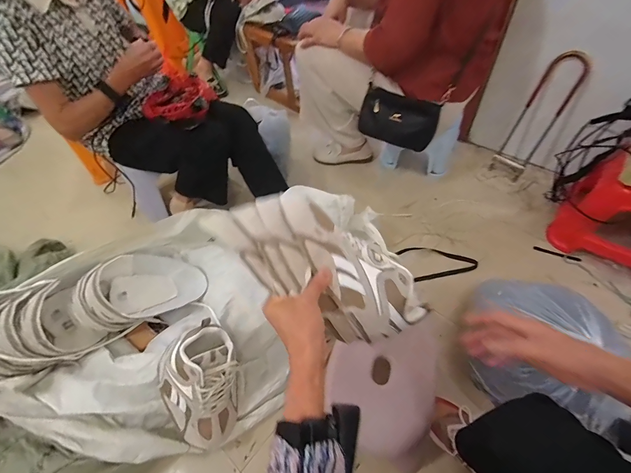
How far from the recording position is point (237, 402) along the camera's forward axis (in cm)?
69.9

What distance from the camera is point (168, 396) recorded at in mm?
613

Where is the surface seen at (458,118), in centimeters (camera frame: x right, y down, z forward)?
(52.5, -43.3, 109.5)

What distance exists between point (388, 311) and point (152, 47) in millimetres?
910

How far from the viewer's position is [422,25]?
0.753m

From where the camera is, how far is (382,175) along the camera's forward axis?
1.184 metres

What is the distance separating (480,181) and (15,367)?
1432 millimetres

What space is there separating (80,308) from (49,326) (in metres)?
0.119

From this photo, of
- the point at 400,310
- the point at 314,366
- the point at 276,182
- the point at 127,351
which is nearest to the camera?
the point at 314,366

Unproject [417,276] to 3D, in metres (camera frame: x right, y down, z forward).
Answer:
(0.302, 0.119, 0.884)

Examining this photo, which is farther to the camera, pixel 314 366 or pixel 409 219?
pixel 409 219

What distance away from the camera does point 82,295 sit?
0.627 metres

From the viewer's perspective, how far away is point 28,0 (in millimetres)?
691

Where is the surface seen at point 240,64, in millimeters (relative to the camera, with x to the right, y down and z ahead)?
(-421, -958, 1667)

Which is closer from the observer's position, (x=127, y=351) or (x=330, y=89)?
(x=127, y=351)

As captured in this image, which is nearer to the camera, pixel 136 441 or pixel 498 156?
pixel 136 441

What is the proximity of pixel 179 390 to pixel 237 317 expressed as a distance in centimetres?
20.4

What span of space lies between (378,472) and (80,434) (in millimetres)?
603

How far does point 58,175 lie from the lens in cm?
179.4

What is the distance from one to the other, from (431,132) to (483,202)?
36.5cm

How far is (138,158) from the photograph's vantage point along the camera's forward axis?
0.978m

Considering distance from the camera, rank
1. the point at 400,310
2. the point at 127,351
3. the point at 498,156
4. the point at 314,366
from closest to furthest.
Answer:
the point at 314,366
the point at 400,310
the point at 127,351
the point at 498,156

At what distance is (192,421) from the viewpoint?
24.45 inches
